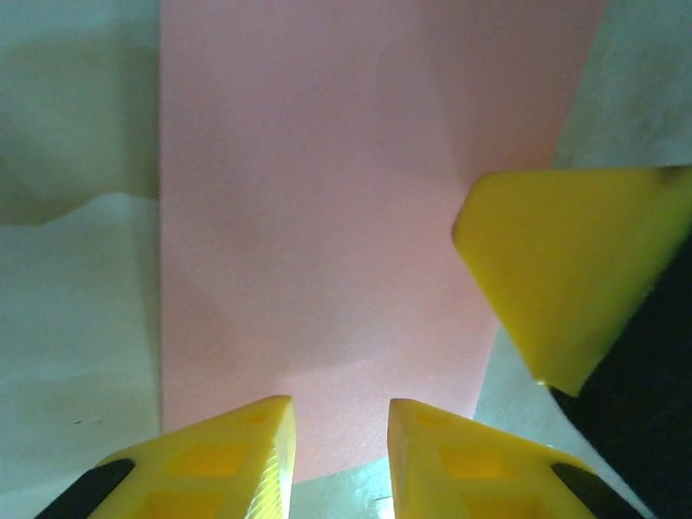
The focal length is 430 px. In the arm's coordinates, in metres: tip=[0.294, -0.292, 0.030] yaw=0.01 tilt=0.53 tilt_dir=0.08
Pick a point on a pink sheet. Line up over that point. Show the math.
Pink sheet: at (330, 127)
Where the gripper would land: (312, 380)
Offset right in the picture ≈ 0.005 m
Offset up in the picture ≈ 0.060 m
Picture right, in the arm's axes = (cos(yaw), sin(yaw)) = (cos(0.01), sin(0.01)) = (1.000, 0.010)
Picture up, in the arm's axes = (-sin(yaw), cos(yaw)) = (-0.010, 1.000)
Move = offset right × picture right + offset up × picture up = 0.005 × (1.000, 0.010) + 0.060 × (-0.010, 1.000) = (0.004, 0.060) m
Goal = tip + move = (0.294, -0.292) + (0.004, 0.060) = (0.298, -0.232) m
Length of the move = √(0.004² + 0.060²) = 0.060 m
Lined up before the move (within 0.02 m)? 0.060 ≥ 0.02, so no
